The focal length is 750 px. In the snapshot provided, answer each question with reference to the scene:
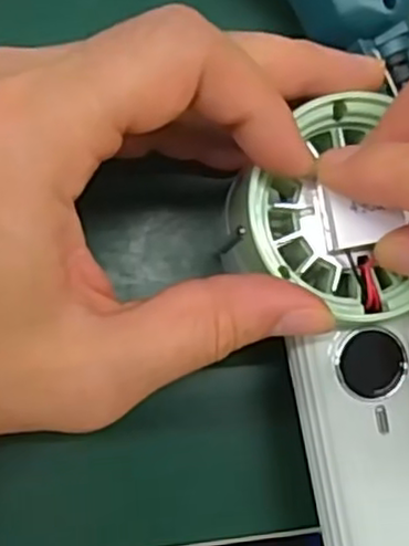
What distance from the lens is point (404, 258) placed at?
197 mm

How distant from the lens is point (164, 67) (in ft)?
0.545

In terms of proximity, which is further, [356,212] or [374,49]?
[374,49]

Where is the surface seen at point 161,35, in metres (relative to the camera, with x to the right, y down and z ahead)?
(-0.009, -0.050, 0.166)

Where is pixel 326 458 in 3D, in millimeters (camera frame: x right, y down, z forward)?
(37, 56, 220)

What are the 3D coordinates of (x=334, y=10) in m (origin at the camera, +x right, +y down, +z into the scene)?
(0.040, -0.081, 0.239)

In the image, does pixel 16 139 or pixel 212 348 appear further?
pixel 212 348

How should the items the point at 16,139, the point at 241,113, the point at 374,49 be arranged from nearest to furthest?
1. the point at 16,139
2. the point at 241,113
3. the point at 374,49

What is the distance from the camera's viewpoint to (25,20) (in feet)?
0.861

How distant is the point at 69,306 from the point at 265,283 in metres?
0.051

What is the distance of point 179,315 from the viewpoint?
7.22 inches

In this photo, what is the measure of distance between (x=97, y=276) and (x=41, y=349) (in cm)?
2.4

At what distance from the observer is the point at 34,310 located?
0.166m

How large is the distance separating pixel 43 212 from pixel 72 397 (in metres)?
0.042

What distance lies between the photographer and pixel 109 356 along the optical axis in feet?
0.571

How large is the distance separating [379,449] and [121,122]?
4.76 inches

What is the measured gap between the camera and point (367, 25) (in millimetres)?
240

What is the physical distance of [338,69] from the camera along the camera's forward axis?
20.8cm

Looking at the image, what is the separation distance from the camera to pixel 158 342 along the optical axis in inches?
7.08

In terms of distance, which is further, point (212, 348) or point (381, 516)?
point (381, 516)

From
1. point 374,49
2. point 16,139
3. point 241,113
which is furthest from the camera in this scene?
point 374,49
